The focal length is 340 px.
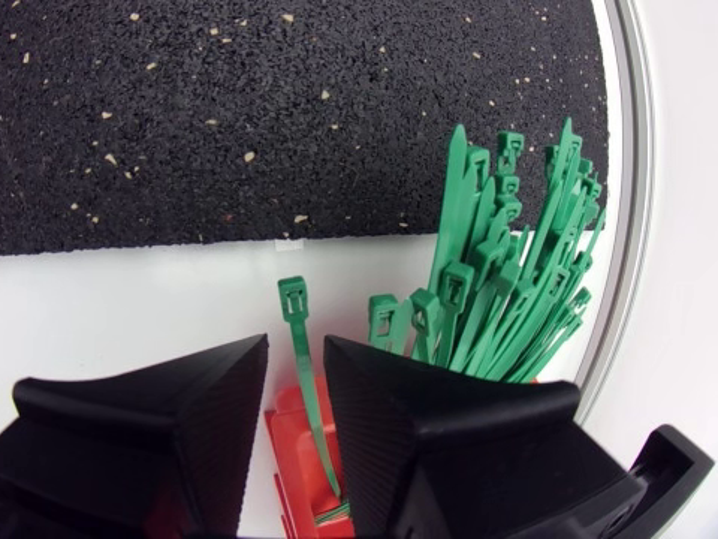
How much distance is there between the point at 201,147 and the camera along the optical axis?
128 millimetres

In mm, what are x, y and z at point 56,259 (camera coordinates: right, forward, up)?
(-144, 115, 3)

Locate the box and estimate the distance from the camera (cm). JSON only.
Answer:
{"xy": [289, 437], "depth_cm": 12.2}

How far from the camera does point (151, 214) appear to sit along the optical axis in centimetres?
12.8

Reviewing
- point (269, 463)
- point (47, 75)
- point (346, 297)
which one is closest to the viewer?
point (47, 75)

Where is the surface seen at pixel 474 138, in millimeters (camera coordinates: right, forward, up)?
(72, 184, 76)

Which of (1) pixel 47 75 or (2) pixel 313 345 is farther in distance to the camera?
(2) pixel 313 345

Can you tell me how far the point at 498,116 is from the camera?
0.614 feet

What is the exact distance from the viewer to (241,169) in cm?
13.9

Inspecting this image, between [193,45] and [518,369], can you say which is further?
[518,369]

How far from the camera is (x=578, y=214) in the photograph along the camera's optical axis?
109 mm

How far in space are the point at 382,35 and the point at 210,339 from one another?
0.183 metres

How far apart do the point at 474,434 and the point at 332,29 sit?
0.168m

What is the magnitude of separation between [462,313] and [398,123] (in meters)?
0.105

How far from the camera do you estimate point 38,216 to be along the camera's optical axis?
103 millimetres

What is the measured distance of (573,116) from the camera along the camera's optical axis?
22.0 centimetres

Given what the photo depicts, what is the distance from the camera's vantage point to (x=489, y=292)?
0.332ft

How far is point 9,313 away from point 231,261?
0.136m
